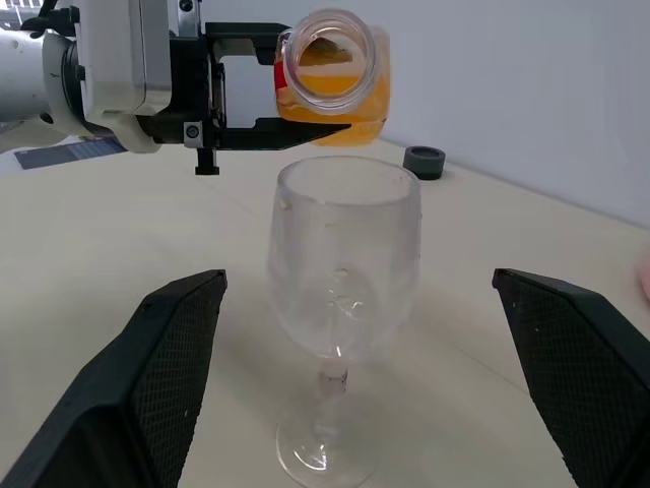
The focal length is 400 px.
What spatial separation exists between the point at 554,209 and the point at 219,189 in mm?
468

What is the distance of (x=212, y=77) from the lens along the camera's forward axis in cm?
19.8

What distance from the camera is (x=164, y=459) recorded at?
0.07 m

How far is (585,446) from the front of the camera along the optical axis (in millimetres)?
67

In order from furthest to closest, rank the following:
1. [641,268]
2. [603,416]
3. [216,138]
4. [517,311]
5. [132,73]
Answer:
[641,268] → [216,138] → [132,73] → [517,311] → [603,416]

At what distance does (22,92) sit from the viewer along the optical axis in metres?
0.20

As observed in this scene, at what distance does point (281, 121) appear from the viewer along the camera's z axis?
20.2cm

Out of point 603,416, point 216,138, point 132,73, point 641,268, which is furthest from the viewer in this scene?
point 641,268

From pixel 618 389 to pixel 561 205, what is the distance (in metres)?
0.59

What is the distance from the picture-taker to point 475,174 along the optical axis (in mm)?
653

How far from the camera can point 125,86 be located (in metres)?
0.15

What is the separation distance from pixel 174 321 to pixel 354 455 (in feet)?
0.68

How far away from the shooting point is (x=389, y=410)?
259mm

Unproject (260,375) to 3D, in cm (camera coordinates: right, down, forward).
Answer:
(-4.2, 9.5, 28.6)

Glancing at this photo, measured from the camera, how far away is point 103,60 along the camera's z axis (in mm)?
143

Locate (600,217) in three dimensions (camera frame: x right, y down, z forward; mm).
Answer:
(385, -36, 542)

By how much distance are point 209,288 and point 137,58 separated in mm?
104

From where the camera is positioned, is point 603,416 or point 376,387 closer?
point 603,416

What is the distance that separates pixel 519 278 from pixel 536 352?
18mm

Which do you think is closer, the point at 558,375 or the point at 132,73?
the point at 558,375

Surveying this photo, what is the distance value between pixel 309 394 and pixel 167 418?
21.6 cm

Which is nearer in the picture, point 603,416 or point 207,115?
point 603,416

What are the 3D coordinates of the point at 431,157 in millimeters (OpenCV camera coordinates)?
(173, -134, 621)
